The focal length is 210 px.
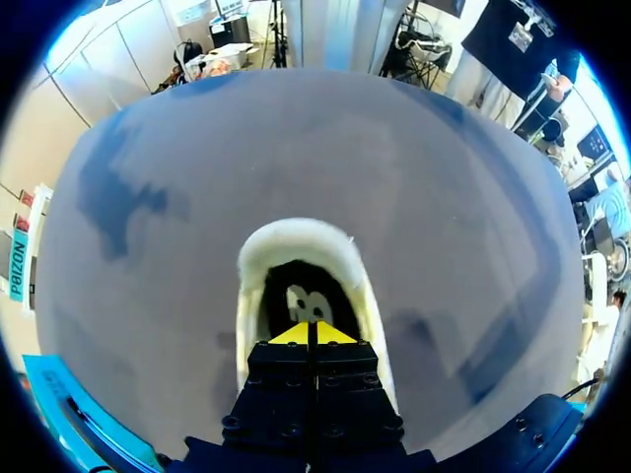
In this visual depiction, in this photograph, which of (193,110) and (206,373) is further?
(193,110)

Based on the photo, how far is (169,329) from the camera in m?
0.16

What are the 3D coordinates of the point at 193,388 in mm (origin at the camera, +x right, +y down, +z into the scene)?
(-124, 152, 148)

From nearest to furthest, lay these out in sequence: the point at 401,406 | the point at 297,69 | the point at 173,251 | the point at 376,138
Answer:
the point at 401,406 → the point at 173,251 → the point at 376,138 → the point at 297,69

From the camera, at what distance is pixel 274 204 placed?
20.3cm

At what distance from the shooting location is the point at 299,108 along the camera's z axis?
9.63 inches

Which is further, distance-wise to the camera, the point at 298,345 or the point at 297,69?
the point at 297,69

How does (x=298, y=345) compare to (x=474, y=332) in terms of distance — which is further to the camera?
(x=474, y=332)

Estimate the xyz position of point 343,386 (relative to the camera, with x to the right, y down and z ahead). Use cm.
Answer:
(1.1, 5.3, 6.2)

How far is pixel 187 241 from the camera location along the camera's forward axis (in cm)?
19.1

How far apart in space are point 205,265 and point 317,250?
155mm

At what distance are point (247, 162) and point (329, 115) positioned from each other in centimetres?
12.5

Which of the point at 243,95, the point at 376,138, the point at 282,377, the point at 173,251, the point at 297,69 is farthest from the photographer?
the point at 297,69

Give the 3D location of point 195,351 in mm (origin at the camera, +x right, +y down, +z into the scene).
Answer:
(-116, 108, 160)

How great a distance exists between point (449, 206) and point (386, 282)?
0.405 feet

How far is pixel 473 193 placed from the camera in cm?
21.4

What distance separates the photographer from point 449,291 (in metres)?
0.18

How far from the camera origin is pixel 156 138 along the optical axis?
23.7cm

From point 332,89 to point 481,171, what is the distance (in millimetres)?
262

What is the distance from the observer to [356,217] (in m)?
0.20

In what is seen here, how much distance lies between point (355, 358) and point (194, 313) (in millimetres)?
167

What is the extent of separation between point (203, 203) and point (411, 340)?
256mm

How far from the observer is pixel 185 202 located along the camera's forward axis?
20.4 cm
